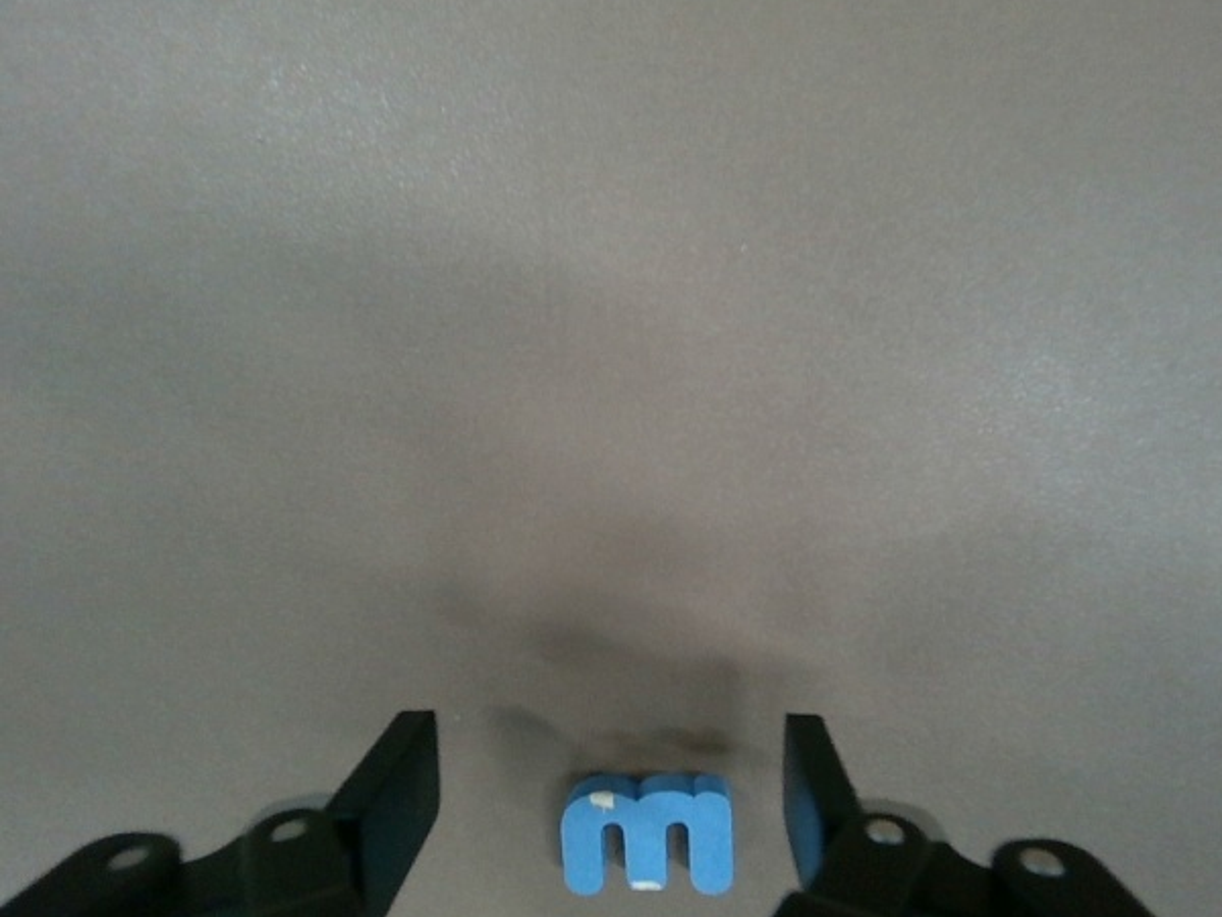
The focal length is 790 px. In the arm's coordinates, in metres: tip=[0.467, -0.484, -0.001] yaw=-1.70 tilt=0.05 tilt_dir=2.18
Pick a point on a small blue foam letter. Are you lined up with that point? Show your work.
Small blue foam letter: pixel (646, 834)
Going straight down, the gripper lands at: (609, 767)
Gap right in the image ≈ 0.007 m
Gap up in the image ≈ -0.011 m
Image right, in the arm's axes = (cos(yaw), sin(yaw)) = (cos(-1.70), sin(-1.70)) = (-0.129, -0.992)
Image up, in the arm's axes = (-sin(yaw), cos(yaw)) = (0.992, -0.129)
Move = gap right * image right + gap up * image up = 0.007 * (-0.129, -0.992) + (-0.011) * (0.992, -0.129) = (-0.012, -0.006) m
New position = tip + move = (0.467, -0.484) + (-0.012, -0.006) = (0.455, -0.490) m
Distance to move = sqrt((-0.012)^2 + (-0.006)^2) = 0.013 m
Lined up (within 0.02 m)? 0.013 < 0.02, so yes
